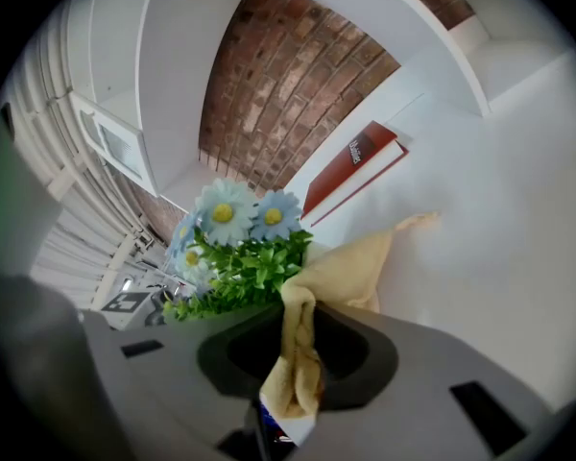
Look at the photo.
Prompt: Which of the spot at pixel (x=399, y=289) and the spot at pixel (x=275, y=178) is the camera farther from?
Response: The spot at pixel (x=275, y=178).

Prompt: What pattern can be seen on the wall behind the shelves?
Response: The wall has a brick pattern with light mortar lines between the bricks.

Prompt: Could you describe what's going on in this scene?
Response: A gripper is holding a crumpled, pale yellow cloth over a white surface. Nearby are a book and a bunch of daisy-like flowers with green leaves, with white shelving and a brick wall behind them. The view is tilted and has dark, rounded corners.

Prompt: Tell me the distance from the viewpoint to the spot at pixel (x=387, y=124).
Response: 0.261 m.

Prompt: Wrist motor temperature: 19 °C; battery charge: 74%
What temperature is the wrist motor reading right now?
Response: The wrist motor is reading 19 °C.

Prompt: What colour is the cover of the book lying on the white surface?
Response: Red, or reddish-brown

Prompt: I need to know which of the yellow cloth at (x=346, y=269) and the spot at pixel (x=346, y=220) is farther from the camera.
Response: The spot at pixel (x=346, y=220).

